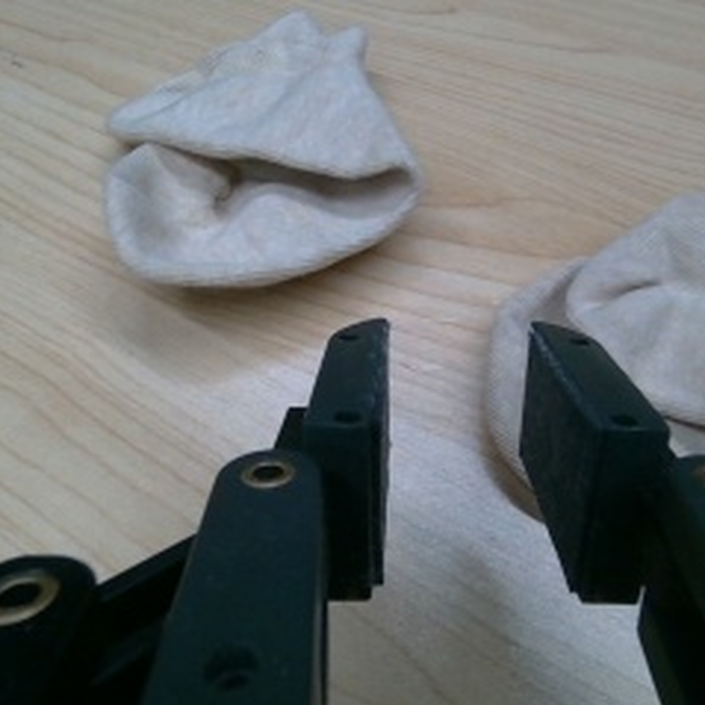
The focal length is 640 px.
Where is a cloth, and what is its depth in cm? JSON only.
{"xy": [266, 184], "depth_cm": 17.2}
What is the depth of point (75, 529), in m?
0.128
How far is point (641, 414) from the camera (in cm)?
7.2
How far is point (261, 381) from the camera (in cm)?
15.0
